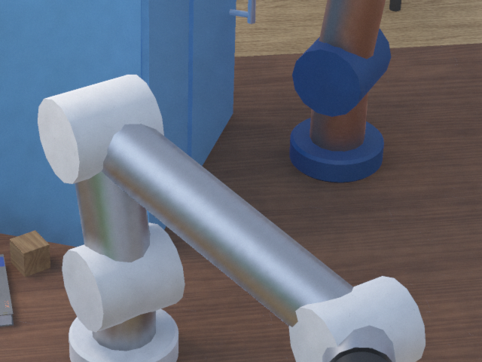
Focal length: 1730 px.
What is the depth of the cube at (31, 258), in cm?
217.4
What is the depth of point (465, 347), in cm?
200.5
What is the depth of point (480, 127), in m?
2.416
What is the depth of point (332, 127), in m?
2.267
